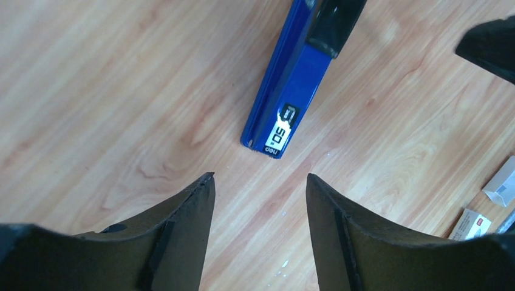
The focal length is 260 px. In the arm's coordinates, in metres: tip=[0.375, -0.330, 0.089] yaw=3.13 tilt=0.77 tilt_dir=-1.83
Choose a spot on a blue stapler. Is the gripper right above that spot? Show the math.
Blue stapler: pixel (320, 20)
Spot straight below the gripper: (238, 154)
Gap right in the image ~ 0.043 m
Gap up in the image ~ 0.094 m
Image right, in the arm's axes = (cos(yaw), sin(yaw)) = (cos(3.13), sin(3.13)) = (-1.000, 0.012)
Image up, in the arm's axes = (-sin(yaw), cos(yaw)) = (-0.012, -1.000)
Move = gap right * image right + gap up * image up = 0.043 * (-1.000, 0.012) + 0.094 * (-0.012, -1.000) = (-0.044, -0.093) m
Goal = tip + move = (0.375, -0.330) + (-0.044, -0.093) = (0.331, -0.423) m
Length of the move = sqrt((-0.044)**2 + (-0.093)**2) = 0.103 m
Lined up (within 0.02 m)? 0.103 >= 0.02, so no
